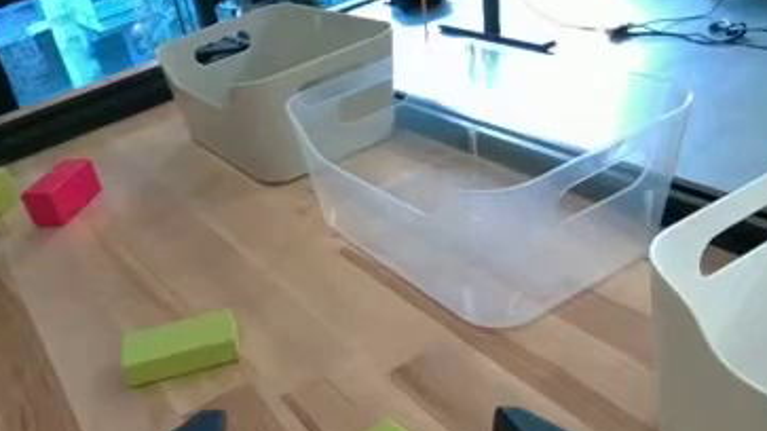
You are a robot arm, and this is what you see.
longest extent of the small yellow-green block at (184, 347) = 6 cm
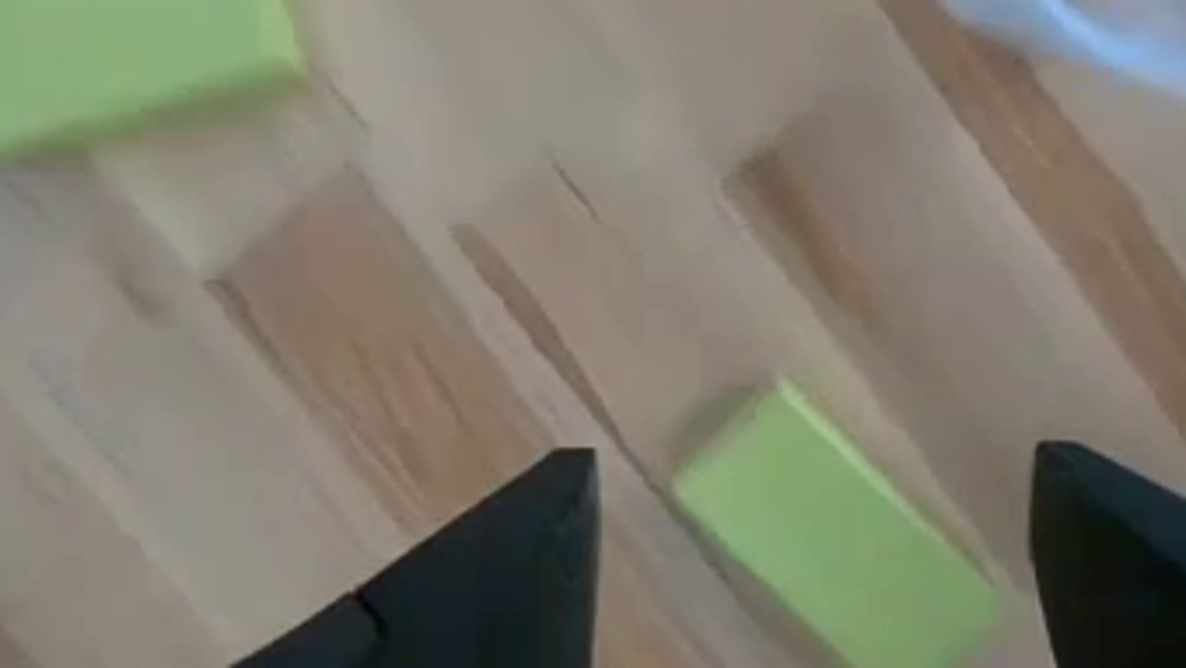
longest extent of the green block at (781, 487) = 6 cm
